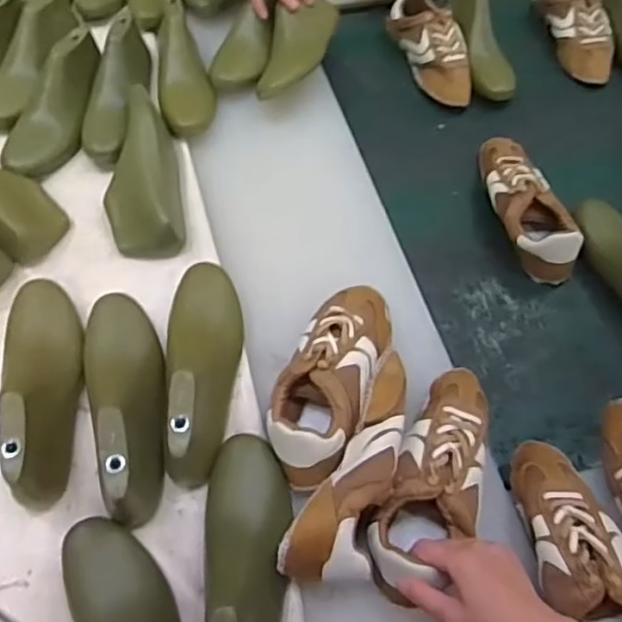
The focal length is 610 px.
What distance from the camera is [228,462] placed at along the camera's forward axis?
58.4 centimetres

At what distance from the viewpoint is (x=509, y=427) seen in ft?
2.312

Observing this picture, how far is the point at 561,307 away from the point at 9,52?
84.0 centimetres

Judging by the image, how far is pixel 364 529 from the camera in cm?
55.5

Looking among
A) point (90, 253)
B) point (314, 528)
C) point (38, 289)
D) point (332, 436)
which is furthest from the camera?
point (90, 253)

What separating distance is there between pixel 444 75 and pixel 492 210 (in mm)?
259

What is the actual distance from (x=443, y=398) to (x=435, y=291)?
198 mm

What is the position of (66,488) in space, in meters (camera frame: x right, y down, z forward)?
(-0.243, 0.176, 0.596)

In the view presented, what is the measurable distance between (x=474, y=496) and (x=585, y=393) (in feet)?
0.893

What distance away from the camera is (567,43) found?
41.23 inches

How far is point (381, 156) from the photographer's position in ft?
2.858

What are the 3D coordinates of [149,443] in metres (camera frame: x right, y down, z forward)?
(-0.158, 0.129, 0.589)

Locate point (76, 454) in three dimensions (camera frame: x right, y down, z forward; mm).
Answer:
(-240, 147, 612)

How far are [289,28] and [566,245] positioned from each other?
49.1 centimetres

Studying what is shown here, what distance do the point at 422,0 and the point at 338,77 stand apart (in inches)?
8.83

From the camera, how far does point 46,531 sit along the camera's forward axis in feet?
1.880

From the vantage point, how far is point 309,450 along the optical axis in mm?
563

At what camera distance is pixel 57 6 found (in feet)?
2.825

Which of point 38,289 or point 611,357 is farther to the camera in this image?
point 611,357

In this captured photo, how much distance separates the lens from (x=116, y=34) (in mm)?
815

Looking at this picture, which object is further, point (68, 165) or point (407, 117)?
point (407, 117)

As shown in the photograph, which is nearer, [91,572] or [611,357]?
[91,572]

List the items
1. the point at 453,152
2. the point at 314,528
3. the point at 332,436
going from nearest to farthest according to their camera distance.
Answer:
the point at 314,528
the point at 332,436
the point at 453,152
